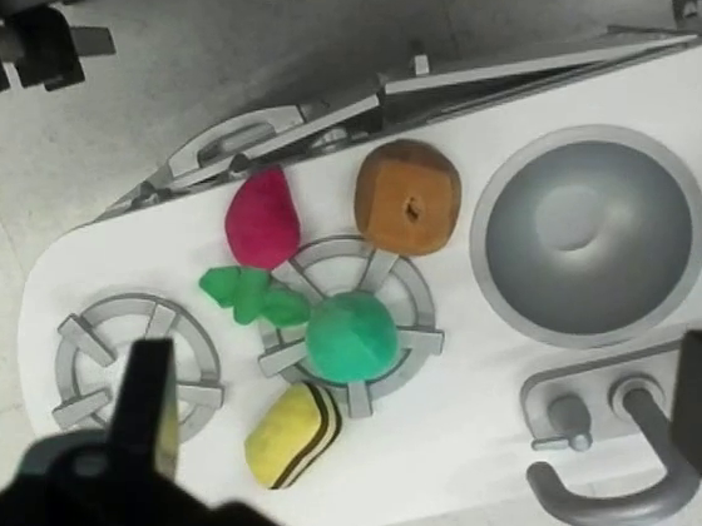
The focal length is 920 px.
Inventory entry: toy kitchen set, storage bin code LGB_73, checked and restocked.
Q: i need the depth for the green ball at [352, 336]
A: about 25.1 inches
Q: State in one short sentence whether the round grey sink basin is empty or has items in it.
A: The sink basin is empty.
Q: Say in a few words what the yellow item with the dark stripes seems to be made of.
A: Soft plush fabric
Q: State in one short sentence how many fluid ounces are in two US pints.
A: Two US pints equal 32 US fluid ounces.
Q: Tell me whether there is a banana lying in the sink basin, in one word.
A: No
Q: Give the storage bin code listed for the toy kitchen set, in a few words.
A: LGB_73
